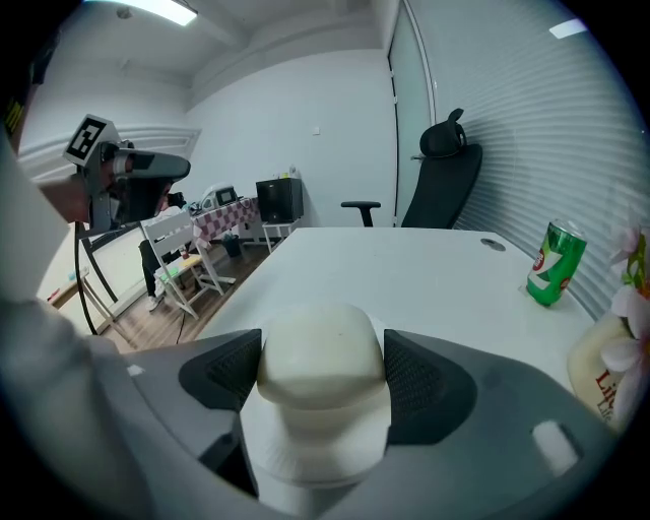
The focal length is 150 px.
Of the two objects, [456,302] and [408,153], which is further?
[408,153]

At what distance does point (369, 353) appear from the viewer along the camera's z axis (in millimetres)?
70

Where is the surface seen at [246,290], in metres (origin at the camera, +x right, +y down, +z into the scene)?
(-0.117, 0.050, 0.208)

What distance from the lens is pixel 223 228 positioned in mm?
1282

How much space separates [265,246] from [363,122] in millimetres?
2107

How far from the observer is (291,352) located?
2.65 inches

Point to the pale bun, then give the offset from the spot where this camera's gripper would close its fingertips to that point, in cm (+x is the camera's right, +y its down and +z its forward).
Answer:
(321,353), offset (0.5, -0.7, -4.0)

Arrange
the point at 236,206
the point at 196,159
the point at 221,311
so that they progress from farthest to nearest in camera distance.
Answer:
the point at 196,159 → the point at 236,206 → the point at 221,311

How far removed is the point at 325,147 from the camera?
156.7cm

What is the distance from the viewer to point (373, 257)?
0.263 meters

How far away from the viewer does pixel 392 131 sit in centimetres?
132.2

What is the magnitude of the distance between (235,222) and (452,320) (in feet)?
5.652

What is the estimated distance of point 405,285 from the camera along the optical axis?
19.2cm

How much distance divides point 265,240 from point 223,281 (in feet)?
3.467

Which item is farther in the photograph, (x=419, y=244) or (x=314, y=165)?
(x=314, y=165)

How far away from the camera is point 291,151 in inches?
64.69

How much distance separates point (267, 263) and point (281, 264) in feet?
0.098

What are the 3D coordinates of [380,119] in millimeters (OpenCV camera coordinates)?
(598, -1508, 1286)
